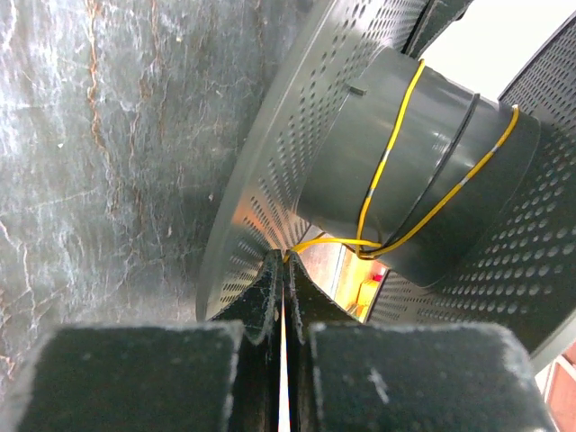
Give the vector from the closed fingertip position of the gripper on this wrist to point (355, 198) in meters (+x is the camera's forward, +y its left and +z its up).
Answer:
(0.009, -0.033, 0.026)

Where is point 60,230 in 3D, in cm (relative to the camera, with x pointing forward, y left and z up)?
(10.0, 6.5, -0.4)

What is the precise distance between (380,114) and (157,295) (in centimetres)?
11.9

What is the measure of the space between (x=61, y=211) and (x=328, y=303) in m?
0.079

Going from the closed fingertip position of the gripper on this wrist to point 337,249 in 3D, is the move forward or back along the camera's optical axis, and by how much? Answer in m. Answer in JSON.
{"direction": "forward", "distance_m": 0.198}

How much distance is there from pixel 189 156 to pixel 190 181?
0.010m

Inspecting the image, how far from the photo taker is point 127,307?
0.420 ft

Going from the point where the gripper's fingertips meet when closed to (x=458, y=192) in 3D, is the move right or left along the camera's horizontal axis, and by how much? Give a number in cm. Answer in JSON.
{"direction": "right", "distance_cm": 7.6}

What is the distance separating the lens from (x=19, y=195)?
0.089 meters

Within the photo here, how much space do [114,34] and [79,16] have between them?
1.0cm

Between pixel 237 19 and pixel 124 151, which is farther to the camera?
pixel 237 19

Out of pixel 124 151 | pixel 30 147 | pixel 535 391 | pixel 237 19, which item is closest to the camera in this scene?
pixel 535 391

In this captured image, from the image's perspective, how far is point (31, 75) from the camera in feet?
0.280

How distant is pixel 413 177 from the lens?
151mm

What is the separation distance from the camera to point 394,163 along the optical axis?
151 mm

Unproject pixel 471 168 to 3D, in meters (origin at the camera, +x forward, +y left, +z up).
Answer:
(0.150, -0.079, 0.021)

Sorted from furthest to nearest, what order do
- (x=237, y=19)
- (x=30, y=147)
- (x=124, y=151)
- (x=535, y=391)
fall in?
(x=237, y=19) → (x=124, y=151) → (x=30, y=147) → (x=535, y=391)

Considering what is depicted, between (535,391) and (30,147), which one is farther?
(30,147)

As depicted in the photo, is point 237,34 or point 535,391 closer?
point 535,391

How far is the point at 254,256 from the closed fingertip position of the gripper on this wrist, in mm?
11

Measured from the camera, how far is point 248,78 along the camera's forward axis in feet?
0.530

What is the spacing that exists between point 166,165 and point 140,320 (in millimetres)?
61

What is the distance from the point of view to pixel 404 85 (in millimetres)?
147

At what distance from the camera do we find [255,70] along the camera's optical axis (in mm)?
164

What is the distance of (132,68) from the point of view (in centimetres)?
10.9

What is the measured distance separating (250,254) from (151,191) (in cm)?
4.5

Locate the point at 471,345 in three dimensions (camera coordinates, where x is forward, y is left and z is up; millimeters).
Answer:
(33, -17, -12)
